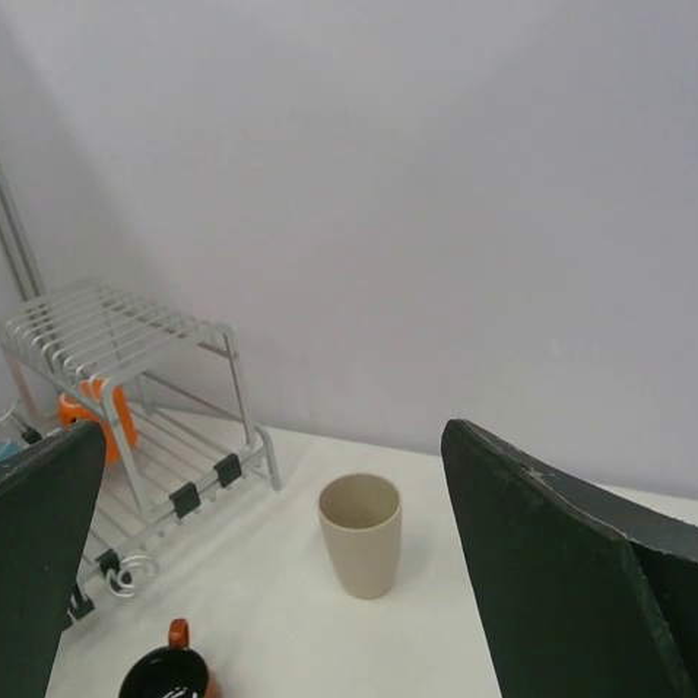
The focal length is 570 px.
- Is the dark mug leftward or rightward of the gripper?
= left
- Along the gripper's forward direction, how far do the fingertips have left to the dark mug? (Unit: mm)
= 21
